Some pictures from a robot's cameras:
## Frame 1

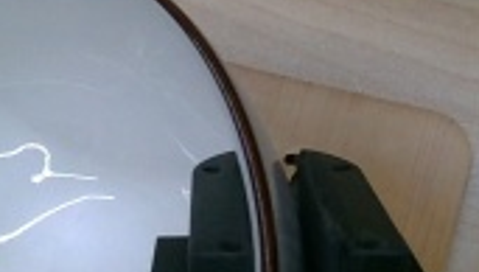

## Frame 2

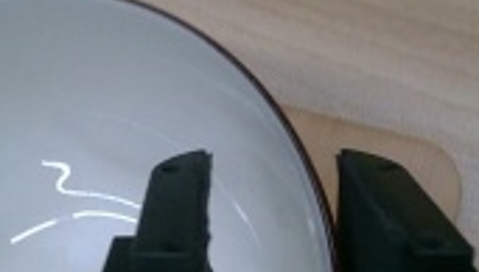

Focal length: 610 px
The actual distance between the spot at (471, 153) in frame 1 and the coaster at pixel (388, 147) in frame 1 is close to 1 in.
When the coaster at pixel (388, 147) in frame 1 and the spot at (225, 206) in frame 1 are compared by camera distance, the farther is the coaster at pixel (388, 147) in frame 1.
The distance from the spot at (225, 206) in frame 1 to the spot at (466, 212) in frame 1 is 4 in.
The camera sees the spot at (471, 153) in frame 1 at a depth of 7 in.
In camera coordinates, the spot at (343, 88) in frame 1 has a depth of 7 in.
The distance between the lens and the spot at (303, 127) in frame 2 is 7 in.
